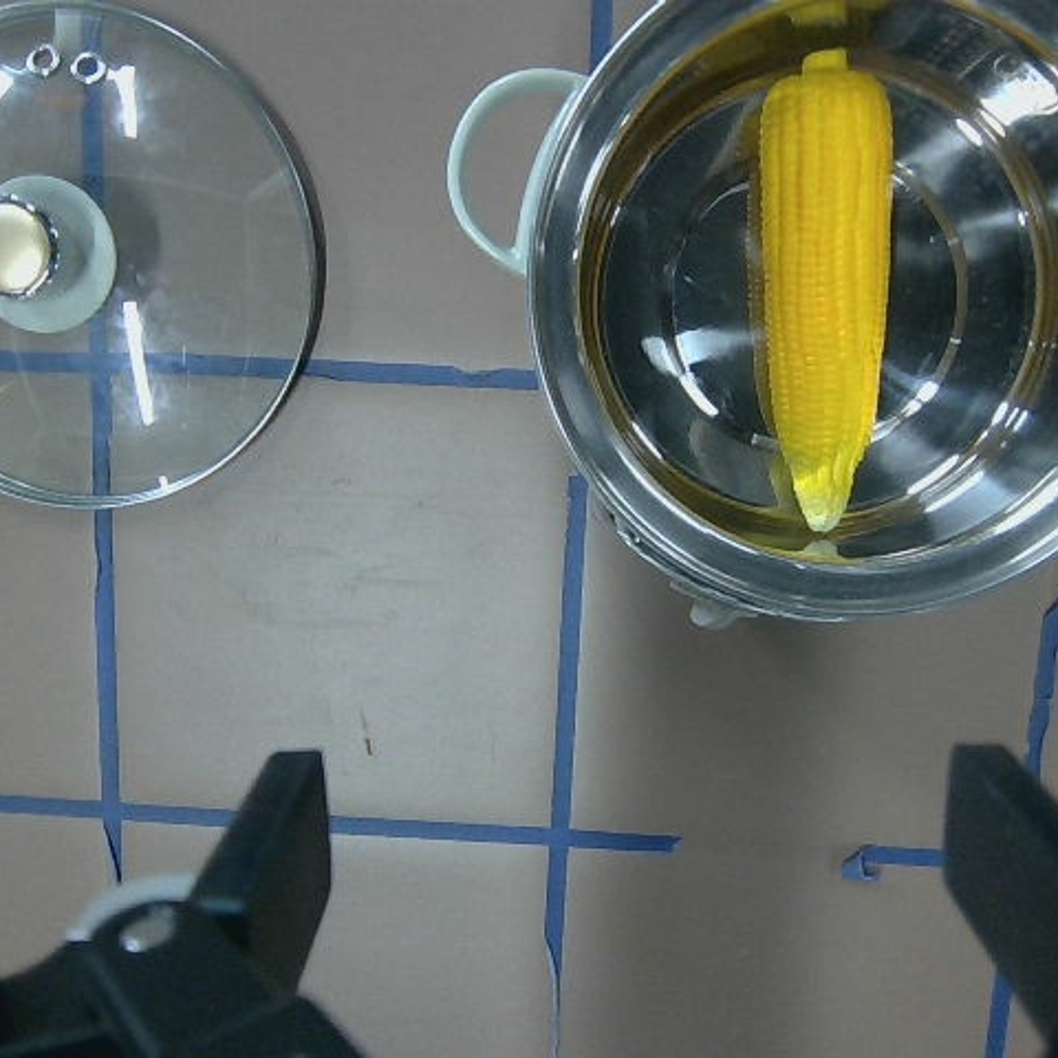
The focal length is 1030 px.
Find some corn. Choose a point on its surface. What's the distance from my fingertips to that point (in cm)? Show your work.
Where the fingertips would meet: pixel (634, 775), depth ≈ 15.9 cm
Corn: pixel (823, 142), depth ≈ 38.5 cm
Ahead = object depth - fingertip depth = 38.5 - 15.9 = 22.6 cm
Right of the fingertips ≈ 8.7 cm
Down from the fingertips ≈ -18.2 cm
Distance = √(ahead² + right² + down²) = √(22.6² + 8.7² + (-18.2)²) = 30.3 cm
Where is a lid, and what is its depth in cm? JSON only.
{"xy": [80, 230], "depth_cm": 45.7}
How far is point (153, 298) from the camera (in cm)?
50.1
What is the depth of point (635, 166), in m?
0.403
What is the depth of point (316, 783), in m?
0.137
